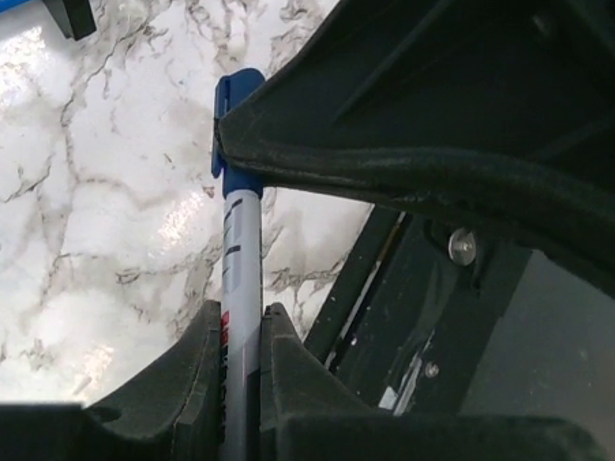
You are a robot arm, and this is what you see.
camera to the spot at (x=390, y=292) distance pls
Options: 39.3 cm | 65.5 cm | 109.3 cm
39.3 cm
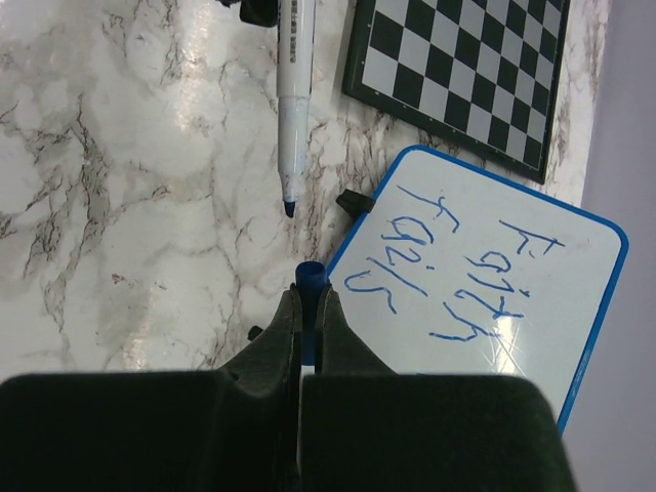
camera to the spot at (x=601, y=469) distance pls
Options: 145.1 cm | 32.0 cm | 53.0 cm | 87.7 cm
53.0 cm
